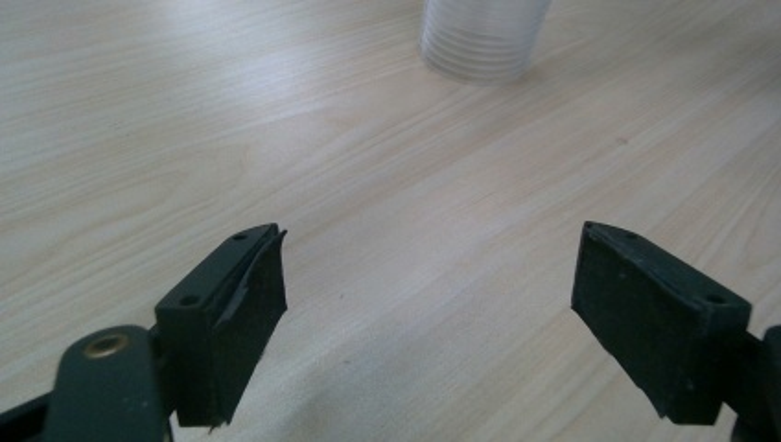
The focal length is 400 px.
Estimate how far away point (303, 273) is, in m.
0.157
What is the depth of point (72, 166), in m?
0.181
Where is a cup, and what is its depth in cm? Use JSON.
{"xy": [477, 35], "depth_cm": 22.0}
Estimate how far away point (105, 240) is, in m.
0.160
